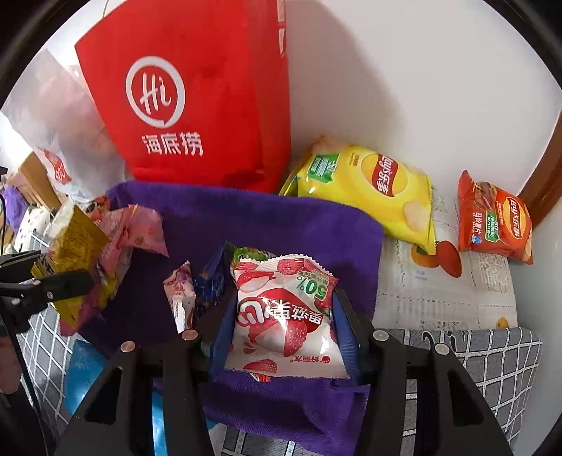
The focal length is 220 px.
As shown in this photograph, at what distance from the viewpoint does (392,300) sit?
0.619ft

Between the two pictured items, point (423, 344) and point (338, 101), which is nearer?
point (423, 344)

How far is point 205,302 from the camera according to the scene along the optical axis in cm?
14.8

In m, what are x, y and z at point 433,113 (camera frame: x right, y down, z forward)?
(0.192, -0.162, 0.198)

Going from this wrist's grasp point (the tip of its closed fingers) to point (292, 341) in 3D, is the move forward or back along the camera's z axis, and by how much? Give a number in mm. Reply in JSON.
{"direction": "back", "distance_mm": 36}

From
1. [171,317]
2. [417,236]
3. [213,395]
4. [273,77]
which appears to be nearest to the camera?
[213,395]

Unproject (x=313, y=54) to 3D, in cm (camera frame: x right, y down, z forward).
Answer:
(3.2, -21.2, 18.3)

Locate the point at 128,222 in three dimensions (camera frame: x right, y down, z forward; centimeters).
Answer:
(-16.3, -1.6, 18.2)

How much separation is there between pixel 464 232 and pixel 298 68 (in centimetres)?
29.9

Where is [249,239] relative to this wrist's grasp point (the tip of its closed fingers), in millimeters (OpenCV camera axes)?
(-38, -35, 93)

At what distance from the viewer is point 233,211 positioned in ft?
0.749

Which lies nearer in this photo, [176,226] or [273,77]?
[273,77]

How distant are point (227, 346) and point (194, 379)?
0.029m

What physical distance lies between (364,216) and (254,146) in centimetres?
12.1

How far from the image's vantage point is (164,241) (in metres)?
0.216

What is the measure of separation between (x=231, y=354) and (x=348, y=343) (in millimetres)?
57

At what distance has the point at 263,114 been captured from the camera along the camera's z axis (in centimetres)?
15.9

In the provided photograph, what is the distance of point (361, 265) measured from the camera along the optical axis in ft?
0.570

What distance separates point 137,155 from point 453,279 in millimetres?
429

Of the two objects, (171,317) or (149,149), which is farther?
(149,149)

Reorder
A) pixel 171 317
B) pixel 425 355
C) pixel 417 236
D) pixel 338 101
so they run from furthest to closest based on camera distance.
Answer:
1. pixel 338 101
2. pixel 417 236
3. pixel 171 317
4. pixel 425 355

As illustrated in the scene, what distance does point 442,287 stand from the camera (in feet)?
0.635

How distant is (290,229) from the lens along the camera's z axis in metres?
0.221

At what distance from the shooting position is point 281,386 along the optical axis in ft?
0.456

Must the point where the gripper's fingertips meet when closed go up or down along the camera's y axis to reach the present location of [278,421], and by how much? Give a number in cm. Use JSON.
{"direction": "down", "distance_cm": 9.5}

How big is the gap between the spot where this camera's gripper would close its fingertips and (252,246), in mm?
99

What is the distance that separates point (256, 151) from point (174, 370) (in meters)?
0.178
